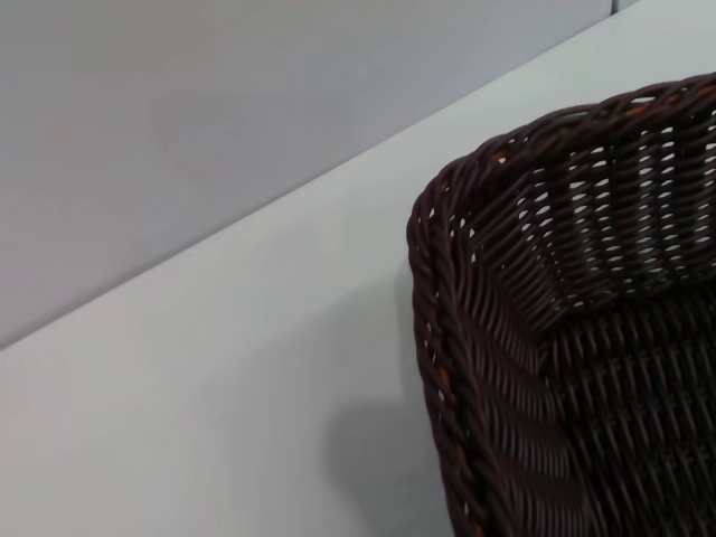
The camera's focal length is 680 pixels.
Prompt: I'm checking: the surface at 713,258 further than 70 cm from the camera? Yes or no?
Response: No.

Prompt: How far is it from the surface at 694,491 over to the surface at 702,286 (cm)?
Response: The segment joining the surface at 694,491 and the surface at 702,286 has a length of 11.5 cm.

Prompt: From this vantage point, how far off is the surface at 403,324 (cm)?
Response: The distance between the lens and the surface at 403,324 is 39.7 cm.

Prompt: Which is at less depth: the surface at 709,501 or the surface at 702,286?
Response: Between the surface at 709,501 and the surface at 702,286, the one closer to the camera is the surface at 709,501.

Prompt: Could you estimate how far the surface at 708,425 is from the camera (cm)?
Response: The surface at 708,425 sits 33.8 cm from the camera.

Prompt: What's the depth of the surface at 435,493 in this frame (cm)?
Response: The surface at 435,493 lies at roughly 34.5 cm from the camera.

Prompt: The surface at 694,491: more than 10 cm from the lens or not? Yes or no?
Response: Yes.

